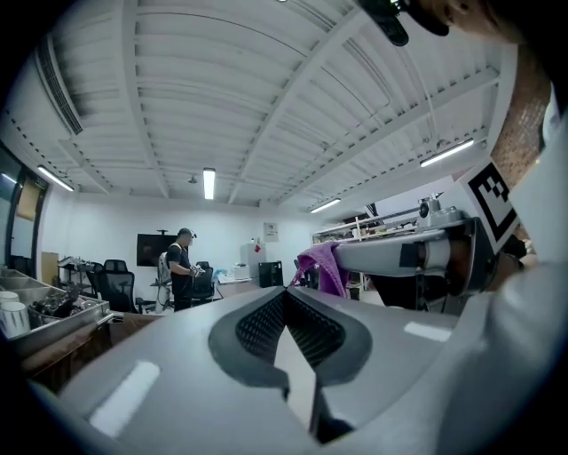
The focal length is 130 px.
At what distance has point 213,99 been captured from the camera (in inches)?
54.10

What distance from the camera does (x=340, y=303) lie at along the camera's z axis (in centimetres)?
7.5

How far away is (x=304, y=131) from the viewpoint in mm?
2130

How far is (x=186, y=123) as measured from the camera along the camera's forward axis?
5.212 ft

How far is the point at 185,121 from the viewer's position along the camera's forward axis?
1.553m

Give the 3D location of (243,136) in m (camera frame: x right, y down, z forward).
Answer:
(-0.739, -1.402, 2.114)

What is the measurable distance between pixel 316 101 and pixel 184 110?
1.957 m

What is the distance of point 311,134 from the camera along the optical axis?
2189 millimetres

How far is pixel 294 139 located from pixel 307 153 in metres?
0.478

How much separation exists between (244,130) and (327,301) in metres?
2.540

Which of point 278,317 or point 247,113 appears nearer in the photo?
point 278,317

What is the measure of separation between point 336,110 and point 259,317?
8.321 feet

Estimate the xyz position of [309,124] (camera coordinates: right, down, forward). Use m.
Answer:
(0.399, -1.531, 1.991)

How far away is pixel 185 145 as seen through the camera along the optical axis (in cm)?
196.1

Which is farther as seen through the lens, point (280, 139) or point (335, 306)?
point (280, 139)

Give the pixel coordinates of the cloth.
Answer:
(323, 267)

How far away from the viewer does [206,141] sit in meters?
2.030

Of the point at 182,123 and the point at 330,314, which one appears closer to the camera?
the point at 330,314
